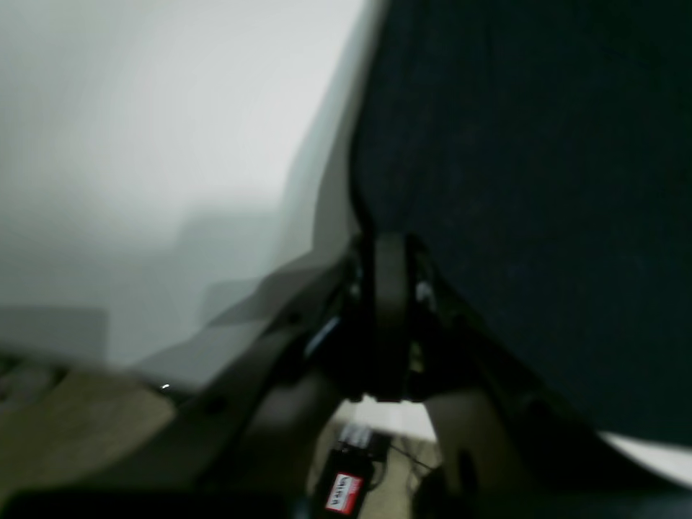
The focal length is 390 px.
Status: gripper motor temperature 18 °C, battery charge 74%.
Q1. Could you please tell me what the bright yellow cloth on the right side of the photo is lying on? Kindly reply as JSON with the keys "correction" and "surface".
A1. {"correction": "The cloth on the right is very dark, nearly black, rather than bright yellow.", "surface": "a white surface"}

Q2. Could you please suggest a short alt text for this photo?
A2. Robot gripper over dark fabric

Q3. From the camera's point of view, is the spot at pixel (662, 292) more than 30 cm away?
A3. no

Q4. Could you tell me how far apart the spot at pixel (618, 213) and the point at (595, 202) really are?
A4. 1.2 cm

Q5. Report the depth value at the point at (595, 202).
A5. 15.8 cm

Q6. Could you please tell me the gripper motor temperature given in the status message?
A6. The gripper motor temperature is 18 °C.

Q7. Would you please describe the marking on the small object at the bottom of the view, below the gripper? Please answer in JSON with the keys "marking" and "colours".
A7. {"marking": "a small rectangular label", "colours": ["red", "white"]}

